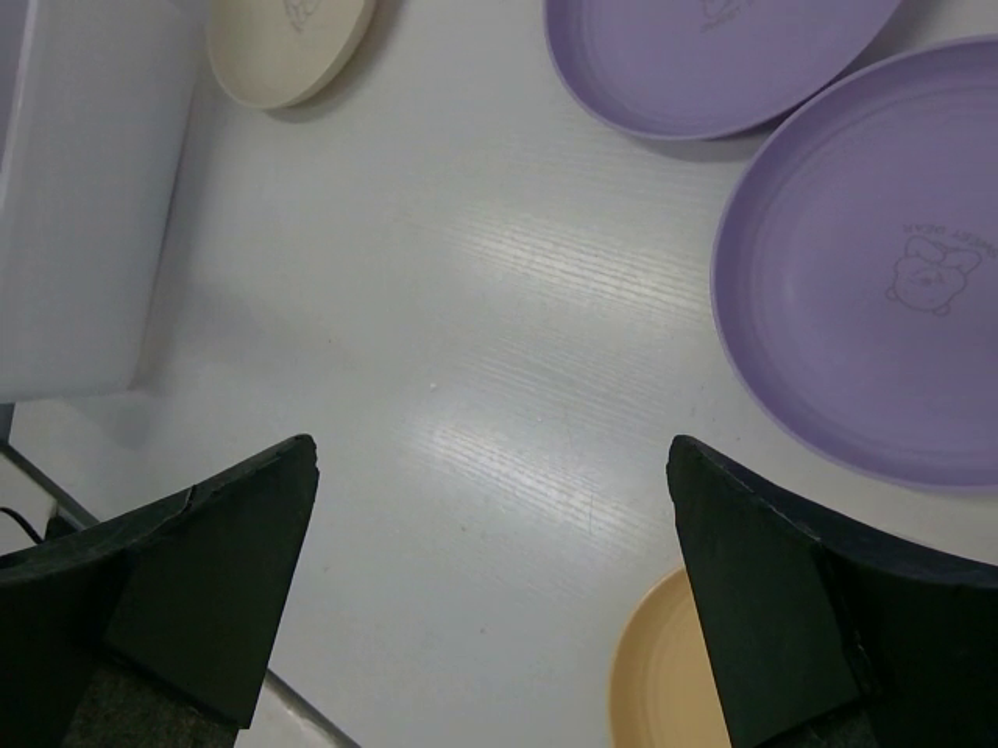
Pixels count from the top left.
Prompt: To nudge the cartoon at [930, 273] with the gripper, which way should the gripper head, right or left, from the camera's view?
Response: Right

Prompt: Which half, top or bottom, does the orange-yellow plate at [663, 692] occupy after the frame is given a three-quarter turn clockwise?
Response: Top

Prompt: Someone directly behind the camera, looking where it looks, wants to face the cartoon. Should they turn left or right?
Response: Right

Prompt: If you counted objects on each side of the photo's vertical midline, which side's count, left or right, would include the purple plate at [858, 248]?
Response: Right

